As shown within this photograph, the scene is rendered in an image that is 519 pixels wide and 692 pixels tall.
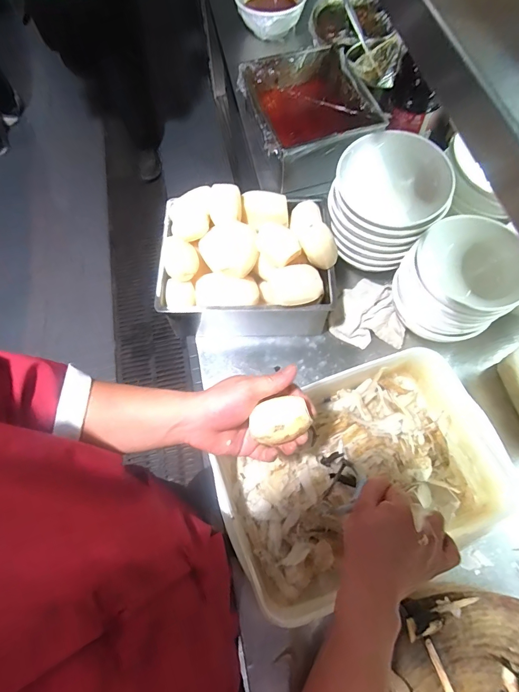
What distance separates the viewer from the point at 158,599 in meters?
0.301

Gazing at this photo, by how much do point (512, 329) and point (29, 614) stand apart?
30.06 inches

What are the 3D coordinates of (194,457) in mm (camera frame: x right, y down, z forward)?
(-251, 432, 1477)

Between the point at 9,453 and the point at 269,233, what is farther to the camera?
the point at 269,233

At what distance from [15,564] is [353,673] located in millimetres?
290

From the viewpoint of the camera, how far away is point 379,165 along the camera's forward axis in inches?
27.12

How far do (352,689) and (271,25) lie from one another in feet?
4.450

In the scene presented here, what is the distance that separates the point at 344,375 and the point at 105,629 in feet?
1.389

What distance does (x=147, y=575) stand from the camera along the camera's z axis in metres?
0.304

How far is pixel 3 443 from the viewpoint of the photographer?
0.939 feet

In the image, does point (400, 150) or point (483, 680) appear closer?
point (483, 680)

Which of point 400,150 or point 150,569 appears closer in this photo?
point 150,569

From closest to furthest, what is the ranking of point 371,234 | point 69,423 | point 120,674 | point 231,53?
point 120,674 < point 69,423 < point 371,234 < point 231,53

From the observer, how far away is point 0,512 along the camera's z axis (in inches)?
9.55

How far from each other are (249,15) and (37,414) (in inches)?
45.93

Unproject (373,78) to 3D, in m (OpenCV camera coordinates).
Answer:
(0.266, -0.626, 0.889)

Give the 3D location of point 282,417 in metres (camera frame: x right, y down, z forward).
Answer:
(0.024, 0.076, 0.398)

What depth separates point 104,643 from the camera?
0.778 ft

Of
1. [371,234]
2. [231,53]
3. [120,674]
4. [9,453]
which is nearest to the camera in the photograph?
[120,674]

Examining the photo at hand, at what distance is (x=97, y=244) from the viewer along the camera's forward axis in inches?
72.61

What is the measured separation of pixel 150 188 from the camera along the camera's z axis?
1759mm

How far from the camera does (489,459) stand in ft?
1.900

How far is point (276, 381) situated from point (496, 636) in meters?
0.435
